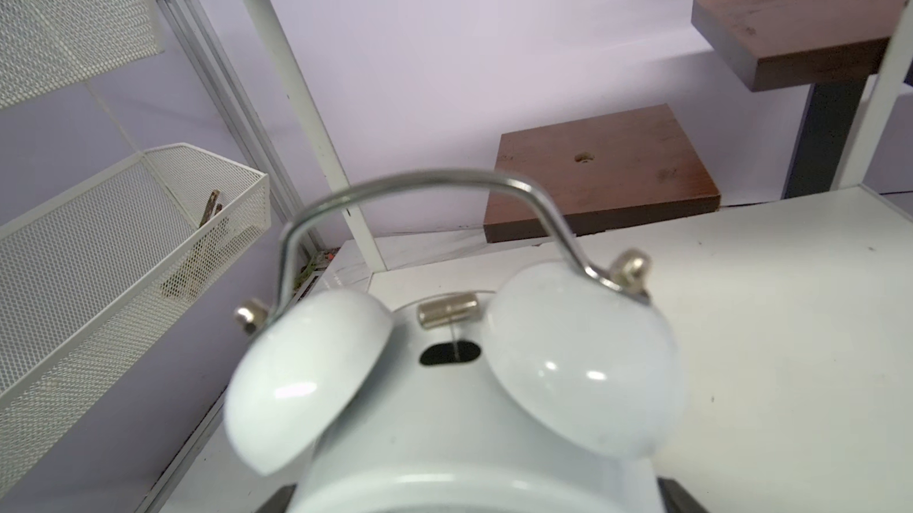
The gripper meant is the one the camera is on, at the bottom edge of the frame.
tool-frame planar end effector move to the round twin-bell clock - right 0.1 centimetres, up 4.3 centimetres
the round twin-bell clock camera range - 6.3 centimetres
